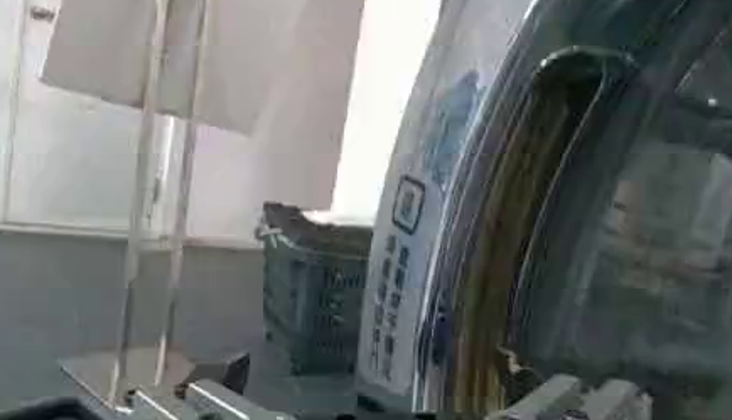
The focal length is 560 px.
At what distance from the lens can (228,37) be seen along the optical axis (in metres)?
1.508

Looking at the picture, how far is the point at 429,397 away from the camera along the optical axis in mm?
234

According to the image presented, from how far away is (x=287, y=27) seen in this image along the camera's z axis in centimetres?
160.7

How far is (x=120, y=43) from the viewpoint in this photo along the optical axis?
132.5 cm

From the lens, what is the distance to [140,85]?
4.533 feet

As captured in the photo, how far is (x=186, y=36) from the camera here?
4.687 ft

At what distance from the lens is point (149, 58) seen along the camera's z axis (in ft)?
4.506

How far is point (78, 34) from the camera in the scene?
1259 mm
